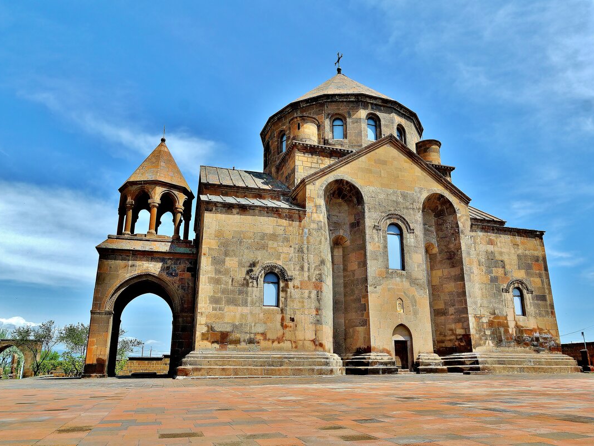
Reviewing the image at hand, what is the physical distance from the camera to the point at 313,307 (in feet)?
46.5

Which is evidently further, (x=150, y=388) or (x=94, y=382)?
(x=94, y=382)

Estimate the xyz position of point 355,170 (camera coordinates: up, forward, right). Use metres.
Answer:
(1.95, 16.17, 2.19)

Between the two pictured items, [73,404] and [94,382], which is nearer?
[73,404]

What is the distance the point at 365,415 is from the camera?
4440mm

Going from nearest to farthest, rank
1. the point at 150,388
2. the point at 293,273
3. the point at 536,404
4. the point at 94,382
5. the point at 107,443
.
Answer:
the point at 107,443 < the point at 536,404 < the point at 150,388 < the point at 94,382 < the point at 293,273

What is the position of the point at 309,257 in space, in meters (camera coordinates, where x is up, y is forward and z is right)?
(-1.16, 14.74, 0.42)

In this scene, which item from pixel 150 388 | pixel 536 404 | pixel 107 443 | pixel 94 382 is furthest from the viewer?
pixel 94 382

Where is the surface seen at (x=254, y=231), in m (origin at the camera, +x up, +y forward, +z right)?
(-0.27, 14.54, -1.40)

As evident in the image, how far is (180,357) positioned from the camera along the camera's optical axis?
15.8 m

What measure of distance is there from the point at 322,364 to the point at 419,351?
381 cm

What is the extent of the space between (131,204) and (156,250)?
3221 millimetres

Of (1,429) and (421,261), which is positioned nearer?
(1,429)

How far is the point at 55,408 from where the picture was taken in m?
5.31

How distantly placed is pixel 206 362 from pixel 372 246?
22.0 ft

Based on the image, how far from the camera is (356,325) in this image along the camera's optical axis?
1470cm

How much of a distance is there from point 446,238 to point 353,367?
6564mm

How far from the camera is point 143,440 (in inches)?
128

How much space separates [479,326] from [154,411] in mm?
13658

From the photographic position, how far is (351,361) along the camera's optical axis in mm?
14112

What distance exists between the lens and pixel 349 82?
22.3 metres

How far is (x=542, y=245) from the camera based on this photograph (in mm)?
17784

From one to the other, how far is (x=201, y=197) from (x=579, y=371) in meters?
15.3
